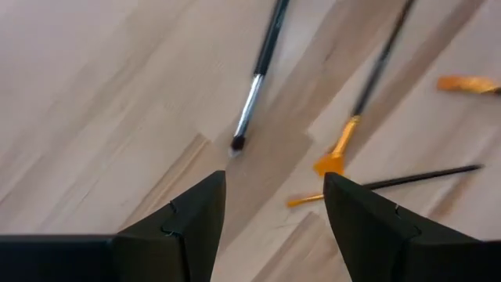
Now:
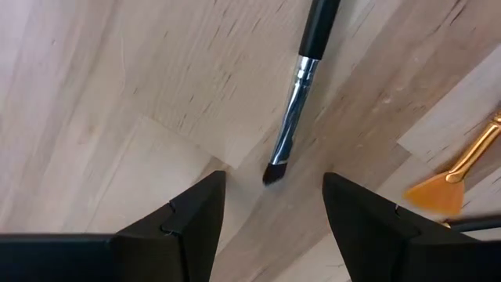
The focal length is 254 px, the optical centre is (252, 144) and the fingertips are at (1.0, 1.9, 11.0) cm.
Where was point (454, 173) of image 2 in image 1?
[338, 152]
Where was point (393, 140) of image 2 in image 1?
[303, 131]
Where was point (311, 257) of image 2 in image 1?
[259, 218]
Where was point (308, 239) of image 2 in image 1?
[257, 202]
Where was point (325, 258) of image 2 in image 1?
[268, 220]
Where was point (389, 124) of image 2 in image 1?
[300, 122]
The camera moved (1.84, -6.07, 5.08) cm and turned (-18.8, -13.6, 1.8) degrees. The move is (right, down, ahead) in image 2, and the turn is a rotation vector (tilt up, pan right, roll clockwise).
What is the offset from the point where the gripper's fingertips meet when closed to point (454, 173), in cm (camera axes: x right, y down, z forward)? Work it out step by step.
Same point in image 1: (338, 152)
Lens distortion: small
Corrected for the turn = (338, 152) rotated by (18.8, 13.6, -1.8) degrees = (419, 57)
Parallax in y = 57 − 173 = -116 px
Pixels from centre = 57 − 144 = -87 px
Depth = (focal length × move down − pixels from centre × move ahead) ÷ parallax = (254 × (-6.07) − (-87) × 5.08) ÷ (-116) = (-1541.78 − (-441.96)) ÷ (-116) = -1099.82 ÷ (-116) = 9.5 cm
Right of the camera ≈ 7.7 cm
Down from the camera ≈ 1.1 cm
Offset = (right, down, depth) − fingertips = (7.7, 1.1, 9.5) − (1.0, 1.9, 11.0) = (6.7, -0.8, -1.5) cm
If I closed now, would that point be between the fingertips? no
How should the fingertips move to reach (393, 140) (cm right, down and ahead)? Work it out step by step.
Same point in image 1: (303, 131)
Lens distortion: small
Corrected for the turn = (303, 131) rotated by (18.8, 13.6, -1.8) degrees = (376, 34)
Parallax in y = 34 − 140 = -106 px
Pixels from centre = 34 − 144 = -110 px
Depth = (focal length × move down − pixels from centre × move ahead) ÷ parallax = (254 × (-6.07) − (-110) × 5.08) ÷ (-106) = (-1541.78 − (-558.8)) ÷ (-106) = -982.98 ÷ (-106) = 9.3 cm
Right of the camera = (x − centre x) × depth ÷ focal length = (393 − 252) × 9.3 ÷ 254 = 5.2 cm
Down from the camera = (y − centre y) × depth ÷ focal length = (140 − 144) × 9.3 ÷ 254 = -0.1 cm
Offset = (right, down, depth) − fingertips = (5.2, -0.1, 9.3) − (1.0, 1.9, 11.0) = (4.2, -2.0, -1.7) cm
If I closed now, would that point be between the fingertips? no
